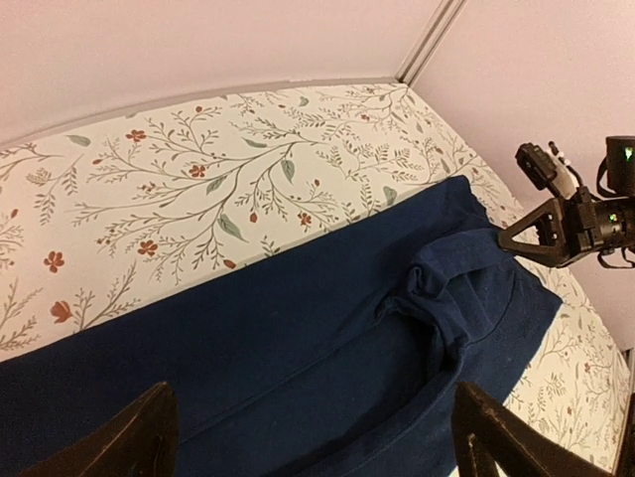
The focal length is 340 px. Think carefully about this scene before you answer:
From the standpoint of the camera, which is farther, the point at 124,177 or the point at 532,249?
the point at 532,249

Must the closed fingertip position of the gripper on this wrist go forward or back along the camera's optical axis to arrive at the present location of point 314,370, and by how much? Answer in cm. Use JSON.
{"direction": "forward", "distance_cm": 13.0}

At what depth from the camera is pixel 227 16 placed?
0.300m

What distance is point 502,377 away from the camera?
267 millimetres

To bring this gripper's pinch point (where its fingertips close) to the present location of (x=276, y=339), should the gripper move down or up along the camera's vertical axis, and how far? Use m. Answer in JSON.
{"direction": "down", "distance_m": 0.021}

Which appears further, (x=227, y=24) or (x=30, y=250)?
(x=227, y=24)

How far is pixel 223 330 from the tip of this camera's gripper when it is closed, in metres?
0.136

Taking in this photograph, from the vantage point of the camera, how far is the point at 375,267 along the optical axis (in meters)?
0.292

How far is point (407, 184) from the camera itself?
1.295ft

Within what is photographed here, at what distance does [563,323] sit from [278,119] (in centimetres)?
46.6

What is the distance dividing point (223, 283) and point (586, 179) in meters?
0.578

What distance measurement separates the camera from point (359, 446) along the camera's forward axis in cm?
19.4

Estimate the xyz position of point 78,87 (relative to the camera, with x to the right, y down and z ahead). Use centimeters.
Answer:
(-22.6, -14.0, 25.0)

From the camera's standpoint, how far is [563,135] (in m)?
0.450

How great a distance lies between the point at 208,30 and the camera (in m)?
0.299

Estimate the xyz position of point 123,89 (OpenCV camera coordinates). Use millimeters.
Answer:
(-196, -147, 288)

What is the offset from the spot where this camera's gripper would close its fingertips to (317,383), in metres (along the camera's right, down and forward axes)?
(0.001, 0.051, 0.125)

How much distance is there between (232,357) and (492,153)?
56.8cm

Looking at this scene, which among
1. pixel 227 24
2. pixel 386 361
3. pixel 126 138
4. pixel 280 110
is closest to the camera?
pixel 386 361

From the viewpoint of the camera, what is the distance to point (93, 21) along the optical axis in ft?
0.694

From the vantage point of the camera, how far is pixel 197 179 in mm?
284

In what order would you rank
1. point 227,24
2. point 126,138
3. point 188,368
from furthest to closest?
point 227,24 → point 126,138 → point 188,368

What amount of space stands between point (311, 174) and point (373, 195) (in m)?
0.072

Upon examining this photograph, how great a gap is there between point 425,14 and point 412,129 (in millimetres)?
236

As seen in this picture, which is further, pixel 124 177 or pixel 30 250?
pixel 124 177

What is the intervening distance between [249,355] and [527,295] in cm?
33.1

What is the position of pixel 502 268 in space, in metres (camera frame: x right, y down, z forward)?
(0.221, 0.041, 0.355)
